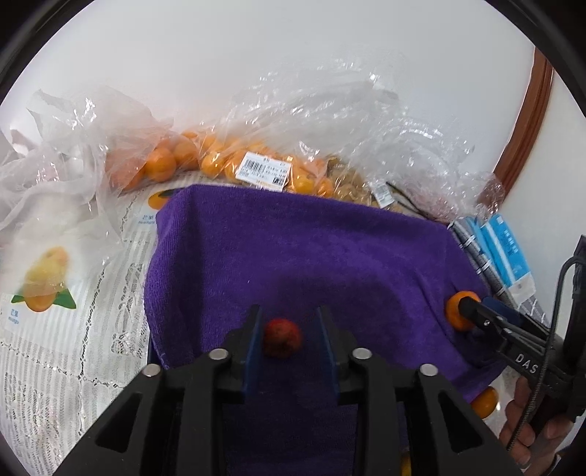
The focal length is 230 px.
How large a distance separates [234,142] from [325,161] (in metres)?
0.119

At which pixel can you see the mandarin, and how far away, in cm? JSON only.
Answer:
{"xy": [454, 311], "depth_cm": 17.5}

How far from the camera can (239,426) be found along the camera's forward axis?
0.096 meters

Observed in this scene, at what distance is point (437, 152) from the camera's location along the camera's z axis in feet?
0.971

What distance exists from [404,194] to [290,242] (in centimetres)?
20.4

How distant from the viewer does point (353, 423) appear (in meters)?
0.110

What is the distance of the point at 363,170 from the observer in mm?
279

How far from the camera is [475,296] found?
0.559 ft

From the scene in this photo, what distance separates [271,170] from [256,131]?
0.068 metres

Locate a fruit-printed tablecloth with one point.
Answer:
(73,311)

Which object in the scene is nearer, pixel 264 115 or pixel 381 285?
pixel 381 285

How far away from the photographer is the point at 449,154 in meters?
0.271

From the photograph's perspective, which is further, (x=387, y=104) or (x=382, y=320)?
(x=387, y=104)

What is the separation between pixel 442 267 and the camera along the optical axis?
231mm

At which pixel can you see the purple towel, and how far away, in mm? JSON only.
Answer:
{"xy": [311, 249], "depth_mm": 205}

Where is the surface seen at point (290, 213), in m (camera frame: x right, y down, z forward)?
(0.001, -0.037, 0.202)

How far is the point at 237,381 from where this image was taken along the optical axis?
0.067 m

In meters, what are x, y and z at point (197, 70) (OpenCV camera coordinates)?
(-0.125, -0.252, 0.212)

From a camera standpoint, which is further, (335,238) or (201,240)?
(335,238)

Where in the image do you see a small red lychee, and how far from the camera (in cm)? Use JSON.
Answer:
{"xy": [282, 337], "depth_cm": 12.3}

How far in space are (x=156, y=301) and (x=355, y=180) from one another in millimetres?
260
